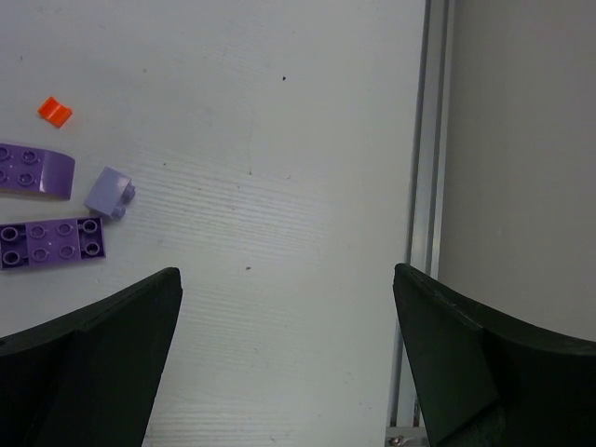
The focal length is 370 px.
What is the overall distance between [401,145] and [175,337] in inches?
11.91

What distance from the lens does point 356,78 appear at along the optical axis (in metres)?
0.40

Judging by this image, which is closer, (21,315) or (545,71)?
(21,315)

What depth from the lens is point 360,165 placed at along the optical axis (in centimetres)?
38.6

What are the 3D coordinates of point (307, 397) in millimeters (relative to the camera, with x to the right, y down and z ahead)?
(7, 154, 330)

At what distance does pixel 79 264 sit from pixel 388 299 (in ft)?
0.92

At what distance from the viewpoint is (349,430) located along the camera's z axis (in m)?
0.34

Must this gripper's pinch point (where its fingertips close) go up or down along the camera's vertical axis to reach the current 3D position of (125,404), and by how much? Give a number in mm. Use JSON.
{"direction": "down", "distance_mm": 30}

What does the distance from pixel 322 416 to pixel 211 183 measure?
232 mm

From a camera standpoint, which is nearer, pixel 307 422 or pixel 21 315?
pixel 21 315

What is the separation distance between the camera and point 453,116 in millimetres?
472

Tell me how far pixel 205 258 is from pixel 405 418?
269 millimetres

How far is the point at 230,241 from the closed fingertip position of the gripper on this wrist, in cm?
18.2

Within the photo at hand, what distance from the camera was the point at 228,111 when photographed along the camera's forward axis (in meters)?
0.34

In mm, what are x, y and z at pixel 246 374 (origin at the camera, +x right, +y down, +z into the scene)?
(-46, 127, 312)

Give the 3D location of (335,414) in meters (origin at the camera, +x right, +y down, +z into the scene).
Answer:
(0.033, 0.175, 0.338)

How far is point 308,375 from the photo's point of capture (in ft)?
1.09

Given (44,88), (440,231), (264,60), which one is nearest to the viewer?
(44,88)

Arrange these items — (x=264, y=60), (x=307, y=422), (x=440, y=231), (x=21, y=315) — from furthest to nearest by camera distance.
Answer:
(x=440, y=231) → (x=264, y=60) → (x=307, y=422) → (x=21, y=315)

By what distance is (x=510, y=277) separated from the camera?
366 millimetres

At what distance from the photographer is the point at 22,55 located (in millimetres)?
279

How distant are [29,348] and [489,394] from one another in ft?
0.30

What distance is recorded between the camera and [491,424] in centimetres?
7.4

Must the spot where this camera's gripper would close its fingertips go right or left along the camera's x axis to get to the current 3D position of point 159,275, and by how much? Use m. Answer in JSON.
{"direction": "left", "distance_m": 0.045}

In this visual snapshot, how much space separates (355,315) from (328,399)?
8.1 cm

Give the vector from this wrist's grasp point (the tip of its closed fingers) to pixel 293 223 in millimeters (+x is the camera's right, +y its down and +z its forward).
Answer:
(-1, -22, 198)
